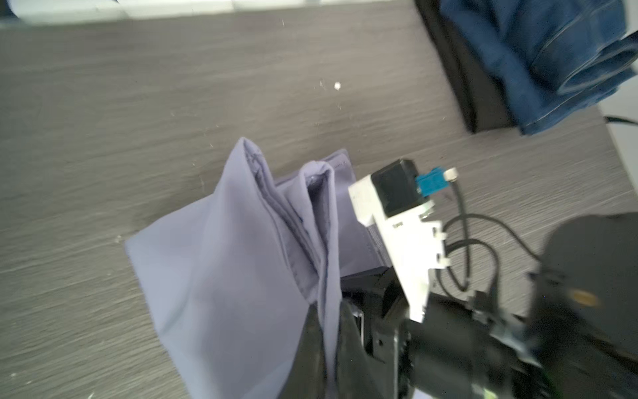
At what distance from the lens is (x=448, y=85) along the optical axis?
0.962 ft

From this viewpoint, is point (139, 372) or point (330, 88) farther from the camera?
point (330, 88)

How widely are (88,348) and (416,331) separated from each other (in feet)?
0.848

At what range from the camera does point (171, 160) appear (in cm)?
22.1

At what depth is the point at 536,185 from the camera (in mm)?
289

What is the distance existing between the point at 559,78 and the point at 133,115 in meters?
0.431

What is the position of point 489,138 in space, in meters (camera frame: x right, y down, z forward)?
(0.210, -0.063, 0.289)

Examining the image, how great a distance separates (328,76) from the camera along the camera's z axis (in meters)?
0.266

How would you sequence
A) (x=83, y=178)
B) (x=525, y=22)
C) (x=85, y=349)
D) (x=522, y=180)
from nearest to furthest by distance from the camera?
(x=85, y=349) < (x=83, y=178) < (x=525, y=22) < (x=522, y=180)

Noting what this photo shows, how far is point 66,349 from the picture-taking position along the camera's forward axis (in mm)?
181

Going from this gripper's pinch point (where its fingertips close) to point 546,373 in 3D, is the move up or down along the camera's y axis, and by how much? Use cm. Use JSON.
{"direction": "down", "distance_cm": 2.1}

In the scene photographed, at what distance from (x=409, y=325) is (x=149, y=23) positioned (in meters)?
0.364

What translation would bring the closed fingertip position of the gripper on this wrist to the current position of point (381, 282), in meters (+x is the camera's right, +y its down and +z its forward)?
(0.040, 0.011, 0.067)

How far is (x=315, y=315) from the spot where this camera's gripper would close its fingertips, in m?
0.013

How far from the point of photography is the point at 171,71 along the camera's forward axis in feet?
0.775

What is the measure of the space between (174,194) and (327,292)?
0.642ft

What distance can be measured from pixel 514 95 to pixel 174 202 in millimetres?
378

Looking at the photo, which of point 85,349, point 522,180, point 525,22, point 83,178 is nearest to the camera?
point 85,349

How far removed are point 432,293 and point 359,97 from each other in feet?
0.683

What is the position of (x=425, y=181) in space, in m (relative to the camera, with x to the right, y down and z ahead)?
(0.064, -0.006, 0.146)

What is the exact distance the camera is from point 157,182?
21.5 centimetres

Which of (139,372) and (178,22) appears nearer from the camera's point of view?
(139,372)

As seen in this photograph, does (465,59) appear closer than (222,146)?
No

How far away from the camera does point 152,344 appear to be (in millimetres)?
191

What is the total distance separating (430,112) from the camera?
0.923 ft

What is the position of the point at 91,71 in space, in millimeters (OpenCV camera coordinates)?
(-236, -111, 223)

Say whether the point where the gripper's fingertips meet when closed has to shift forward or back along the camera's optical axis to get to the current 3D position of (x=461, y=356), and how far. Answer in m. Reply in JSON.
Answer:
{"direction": "forward", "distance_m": 0.029}
